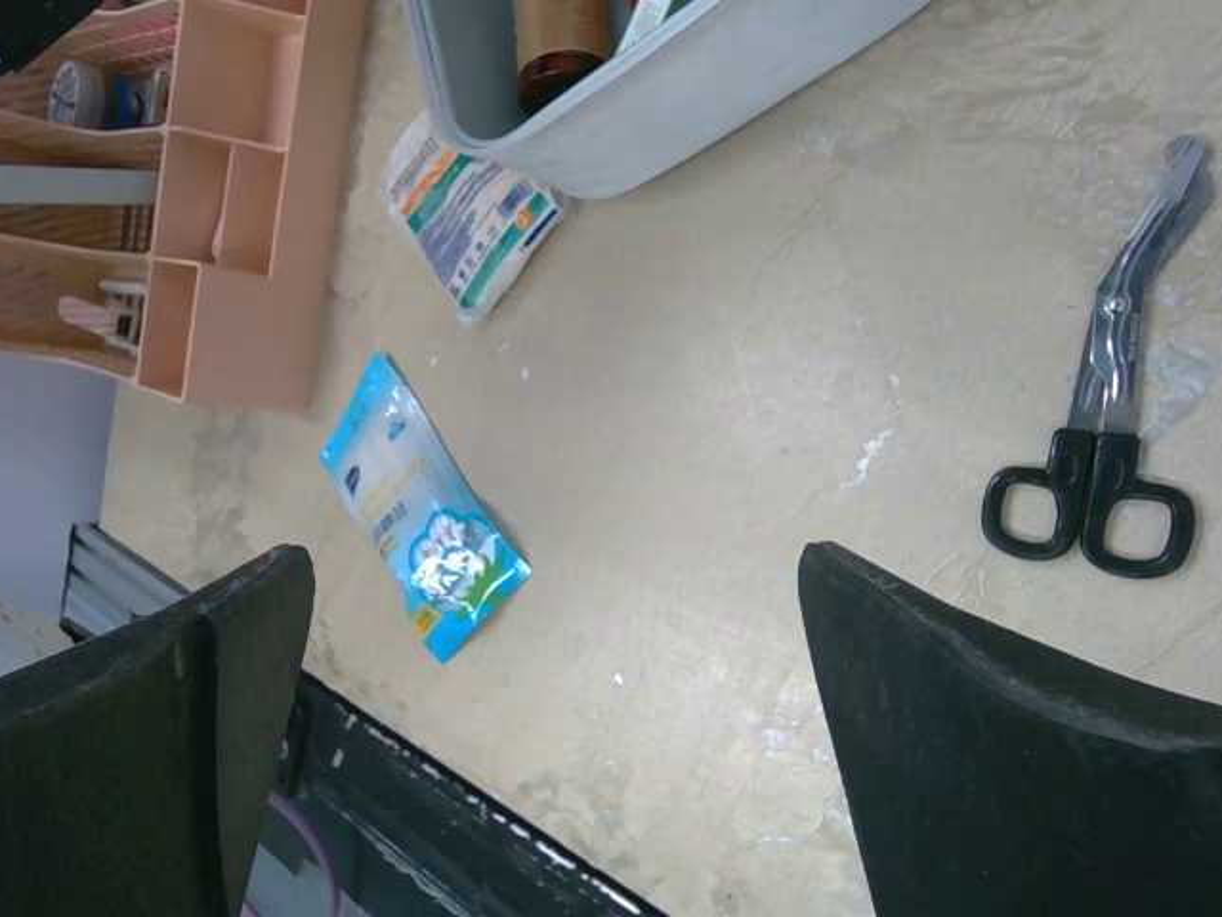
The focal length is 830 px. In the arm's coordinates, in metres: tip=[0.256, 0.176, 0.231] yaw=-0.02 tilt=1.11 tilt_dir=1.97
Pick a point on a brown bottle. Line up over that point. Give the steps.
Brown bottle: pixel (550, 65)
Spot straight below the gripper: (922, 538)
Gap right in the picture ≈ -0.136 m
Gap up in the picture ≈ 0.211 m
Picture right, in the arm's axes = (cos(yaw), sin(yaw)) = (cos(-0.02), sin(-0.02)) = (1.000, -0.020)
Picture up, in the arm's axes = (-sin(yaw), cos(yaw)) = (0.020, 1.000)
Move = gap right · picture right + gap up · picture up = -0.136 · (1.000, -0.020) + 0.211 · (0.020, 1.000) = (-0.132, 0.214) m
New position = tip + move = (0.256, 0.176) + (-0.132, 0.214) = (0.124, 0.390) m
Distance to move = √((-0.132)² + 0.214²) = 0.251 m
Lined up before moving (within 0.02 m)? 0.251 ≥ 0.02, so no
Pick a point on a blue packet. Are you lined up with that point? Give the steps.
Blue packet: pixel (461, 568)
Spot straight below the gripper: (922, 538)
Gap right in the picture ≈ -0.237 m
Gap up in the picture ≈ -0.019 m
Picture right, in the arm's axes = (cos(yaw), sin(yaw)) = (cos(-0.02), sin(-0.02)) = (1.000, -0.020)
Picture up, in the arm's axes = (-sin(yaw), cos(yaw)) = (0.020, 1.000)
Move = gap right · picture right + gap up · picture up = -0.237 · (1.000, -0.020) + (-0.019) · (0.020, 1.000) = (-0.237, -0.014) m
New position = tip + move = (0.256, 0.176) + (-0.237, -0.014) = (0.019, 0.162) m
Distance to move = √((-0.237)² + (-0.014)²) = 0.237 m
Lined up (within 0.02 m)? 0.237 ≥ 0.02, so no
